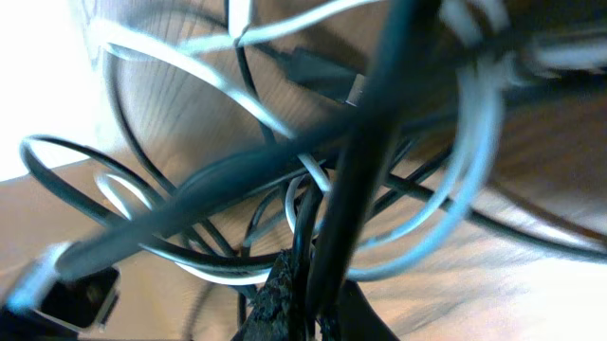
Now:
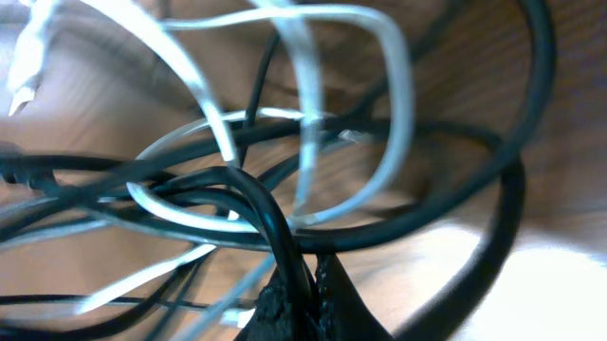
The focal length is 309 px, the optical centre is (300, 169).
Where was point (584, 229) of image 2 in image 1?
out of view
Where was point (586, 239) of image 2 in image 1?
out of view
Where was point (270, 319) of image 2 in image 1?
on the gripper
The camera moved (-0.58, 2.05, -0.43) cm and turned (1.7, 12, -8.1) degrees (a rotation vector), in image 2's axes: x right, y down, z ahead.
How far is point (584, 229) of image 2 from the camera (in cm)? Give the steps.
Same point in image 1: out of view, so can't triangulate
Depth by eye ≈ 8.9 cm
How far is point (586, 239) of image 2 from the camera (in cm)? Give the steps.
Same point in image 1: out of view, so can't triangulate
Depth by eye ≈ 8.9 cm
